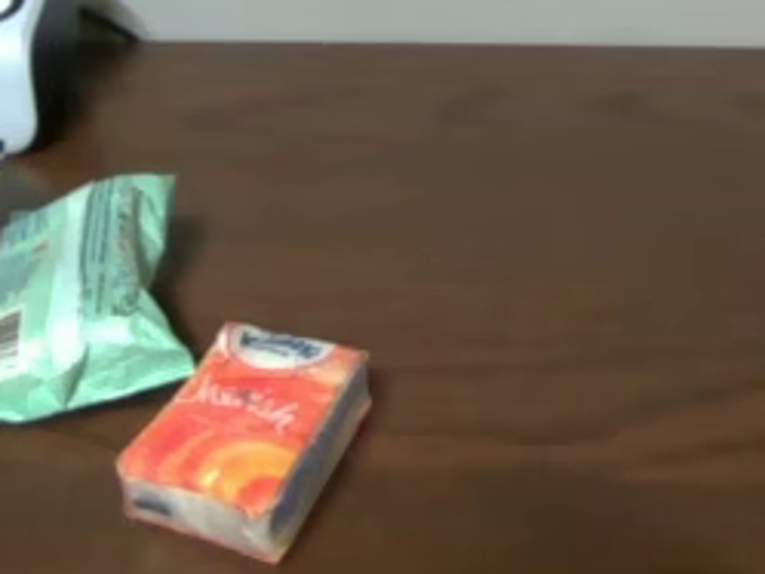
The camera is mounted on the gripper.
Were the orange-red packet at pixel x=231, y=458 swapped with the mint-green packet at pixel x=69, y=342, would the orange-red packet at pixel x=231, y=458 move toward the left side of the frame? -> Yes.
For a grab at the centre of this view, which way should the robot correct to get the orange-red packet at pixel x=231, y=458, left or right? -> Left.
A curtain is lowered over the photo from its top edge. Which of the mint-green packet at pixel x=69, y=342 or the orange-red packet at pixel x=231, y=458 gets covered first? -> The mint-green packet.
